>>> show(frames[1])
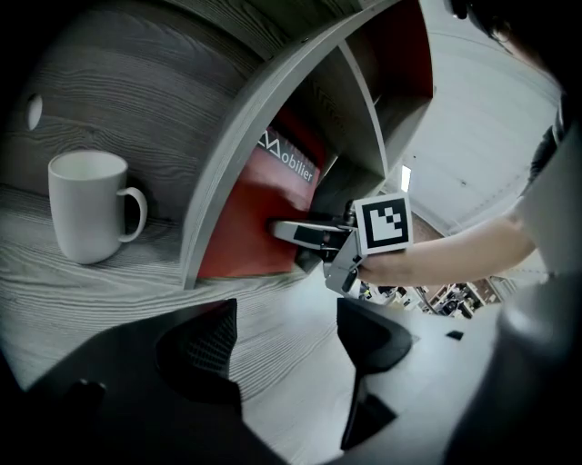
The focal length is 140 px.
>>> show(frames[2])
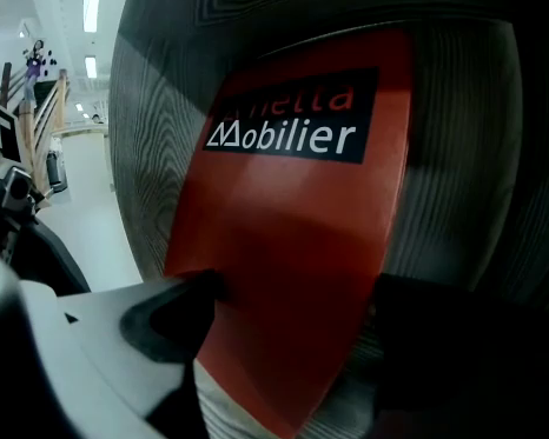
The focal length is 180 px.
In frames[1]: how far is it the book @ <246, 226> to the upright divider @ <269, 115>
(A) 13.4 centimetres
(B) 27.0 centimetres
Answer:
A
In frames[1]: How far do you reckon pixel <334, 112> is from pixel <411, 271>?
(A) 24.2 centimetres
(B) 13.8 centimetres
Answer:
A
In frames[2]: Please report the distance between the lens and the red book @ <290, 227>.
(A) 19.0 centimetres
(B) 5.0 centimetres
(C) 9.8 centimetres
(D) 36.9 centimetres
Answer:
C
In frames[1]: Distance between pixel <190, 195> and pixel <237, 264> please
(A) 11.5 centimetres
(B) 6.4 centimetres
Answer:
A
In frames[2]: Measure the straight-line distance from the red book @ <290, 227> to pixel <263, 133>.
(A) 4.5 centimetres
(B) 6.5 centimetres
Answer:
B
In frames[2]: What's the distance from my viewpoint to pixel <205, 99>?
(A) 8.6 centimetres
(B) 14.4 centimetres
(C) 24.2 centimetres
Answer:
B
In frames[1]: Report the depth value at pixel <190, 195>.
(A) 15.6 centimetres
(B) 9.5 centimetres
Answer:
A
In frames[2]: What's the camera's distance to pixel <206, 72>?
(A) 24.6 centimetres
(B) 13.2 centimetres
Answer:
B
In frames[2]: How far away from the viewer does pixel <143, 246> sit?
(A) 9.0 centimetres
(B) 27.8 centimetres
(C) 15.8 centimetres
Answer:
C
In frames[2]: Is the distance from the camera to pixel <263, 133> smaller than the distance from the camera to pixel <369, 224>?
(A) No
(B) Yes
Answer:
A
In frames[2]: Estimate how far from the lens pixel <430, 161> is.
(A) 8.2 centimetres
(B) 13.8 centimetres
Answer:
A
